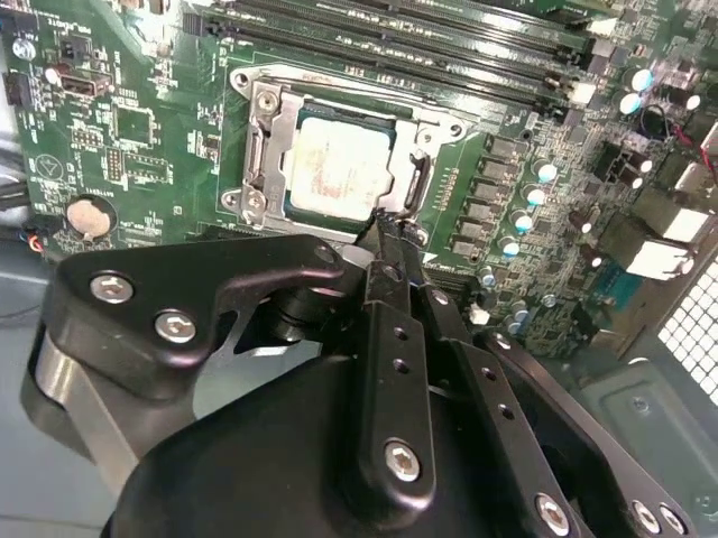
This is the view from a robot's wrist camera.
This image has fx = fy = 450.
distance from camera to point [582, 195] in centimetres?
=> 21 cm
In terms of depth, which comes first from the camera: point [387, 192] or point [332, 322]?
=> Point [332, 322]
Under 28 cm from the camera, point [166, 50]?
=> Yes
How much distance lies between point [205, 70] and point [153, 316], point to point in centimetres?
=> 15 cm
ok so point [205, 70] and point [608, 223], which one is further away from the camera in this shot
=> Point [608, 223]
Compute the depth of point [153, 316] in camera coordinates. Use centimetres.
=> 7 cm
